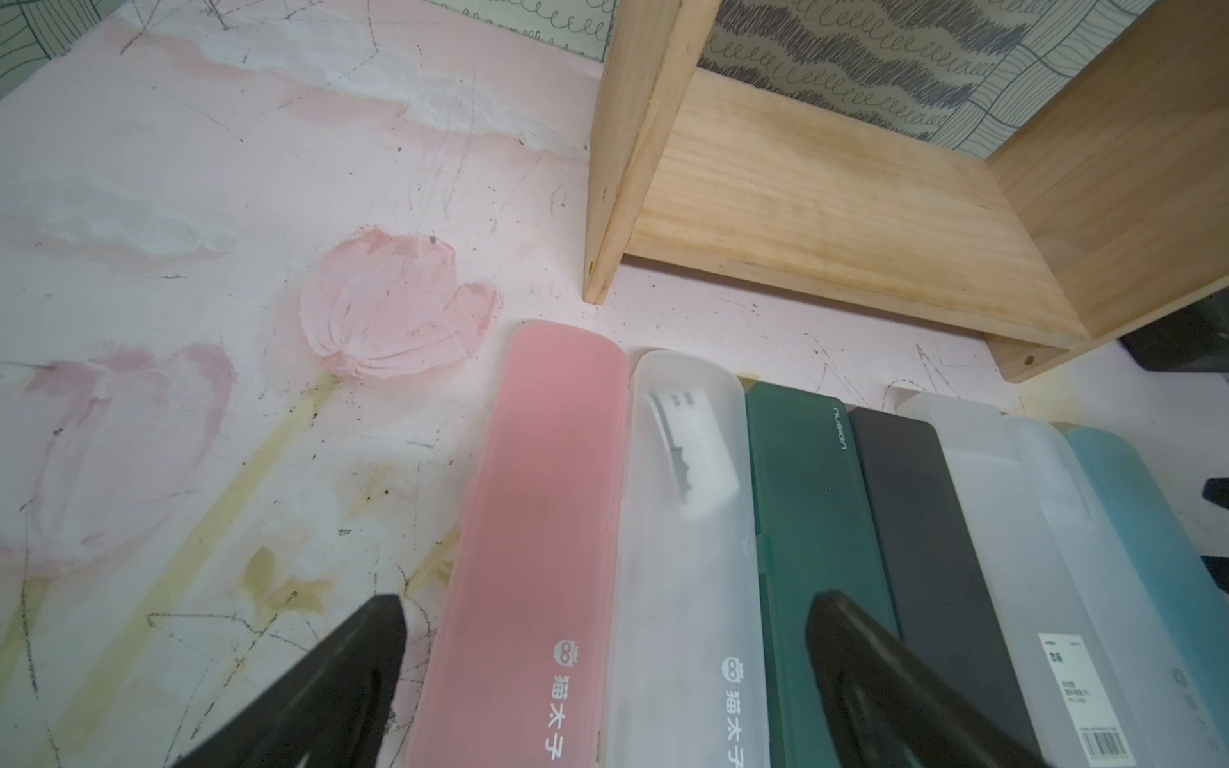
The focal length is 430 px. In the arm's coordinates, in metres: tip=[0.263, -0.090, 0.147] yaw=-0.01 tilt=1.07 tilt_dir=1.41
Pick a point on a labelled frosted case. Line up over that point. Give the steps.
Labelled frosted case: pixel (689, 705)
Going straight down, the gripper lands at: (541, 645)
Gap right in the image ≈ 0.076 m
Gap up in the image ≈ -0.022 m
Image right, in the arm's axes = (cos(yaw), sin(yaw)) = (cos(-0.01), sin(-0.01)) = (1.000, -0.010)
Image up, in the arm's axes = (-sin(yaw), cos(yaw)) = (0.010, 1.000)
Move = gap right · image right + gap up · image up = 0.076 · (1.000, -0.010) + (-0.022) · (0.010, 1.000) = (0.076, -0.023) m
Target = tip + move = (0.263, -0.090) + (0.076, -0.023) = (0.339, -0.113) m
Distance to move = √(0.076² + (-0.023)²) = 0.079 m
Lined up to begin with (within 0.02 m)? 0.079 ≥ 0.02, so no
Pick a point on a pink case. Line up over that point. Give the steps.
Pink case: pixel (514, 689)
Going straight down, the gripper lands at: (541, 645)
Gap right in the image ≈ -0.010 m
Gap up in the image ≈ -0.015 m
Image right, in the arm's axes = (cos(yaw), sin(yaw)) = (cos(-0.01), sin(-0.01)) = (1.000, -0.010)
Image up, in the arm's axes = (-sin(yaw), cos(yaw)) = (0.010, 1.000)
Move = gap right · image right + gap up · image up = -0.010 · (1.000, -0.010) + (-0.015) · (0.010, 1.000) = (-0.010, -0.015) m
Target = tip + move = (0.263, -0.090) + (-0.010, -0.015) = (0.253, -0.105) m
Distance to move = √((-0.010)² + (-0.015)²) = 0.018 m
Lined up to begin with (within 0.02 m)? 0.018 < 0.02, so yes
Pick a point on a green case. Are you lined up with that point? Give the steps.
Green case: pixel (817, 537)
Going straight down, the gripper lands at: (541, 645)
Gap right in the image ≈ 0.155 m
Gap up in the image ≈ 0.051 m
Image right, in the arm's axes = (cos(yaw), sin(yaw)) = (cos(-0.01), sin(-0.01)) = (1.000, -0.010)
Image up, in the arm's axes = (-sin(yaw), cos(yaw)) = (0.010, 1.000)
Move = gap right · image right + gap up · image up = 0.155 · (1.000, -0.010) + 0.051 · (0.010, 1.000) = (0.156, 0.049) m
Target = tip + move = (0.263, -0.090) + (0.156, 0.049) = (0.419, -0.041) m
Distance to move = √(0.156² + 0.049²) = 0.164 m
Lined up (within 0.02 m)? 0.164 ≥ 0.02, so no
